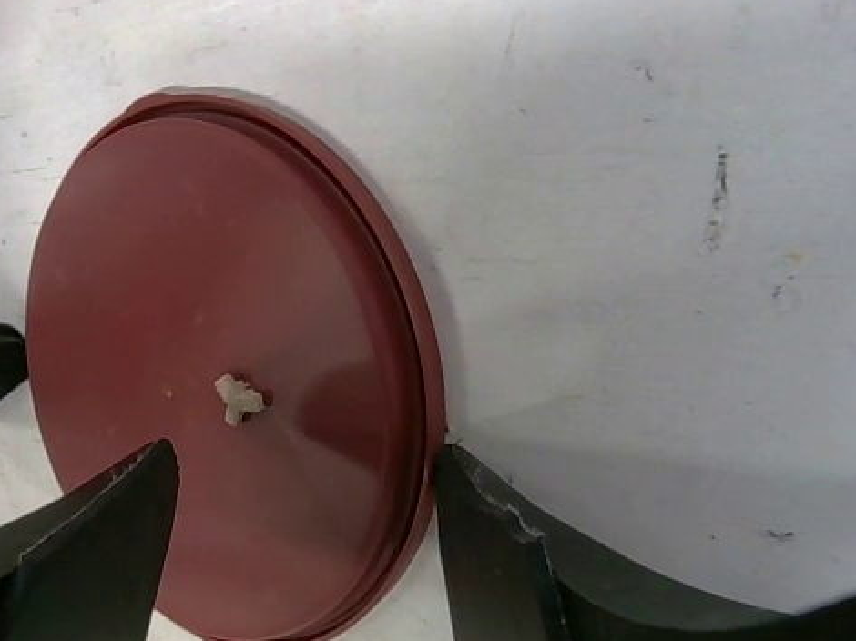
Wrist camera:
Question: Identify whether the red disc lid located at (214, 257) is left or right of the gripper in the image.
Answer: Left, judging by the image.

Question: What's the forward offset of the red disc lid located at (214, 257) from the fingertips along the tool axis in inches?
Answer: The red disc lid located at (214, 257) is 1.7 in ahead.

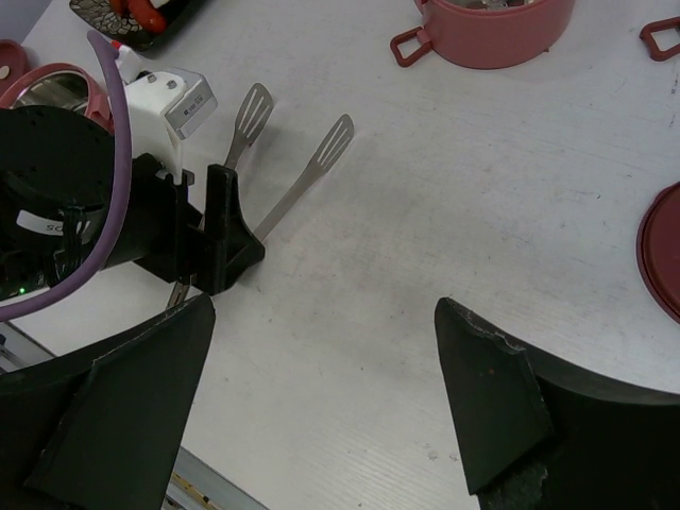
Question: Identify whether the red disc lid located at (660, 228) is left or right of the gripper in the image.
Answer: Right, judging by the image.

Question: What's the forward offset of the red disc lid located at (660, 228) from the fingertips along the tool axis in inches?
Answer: The red disc lid located at (660, 228) is 5.4 in ahead.

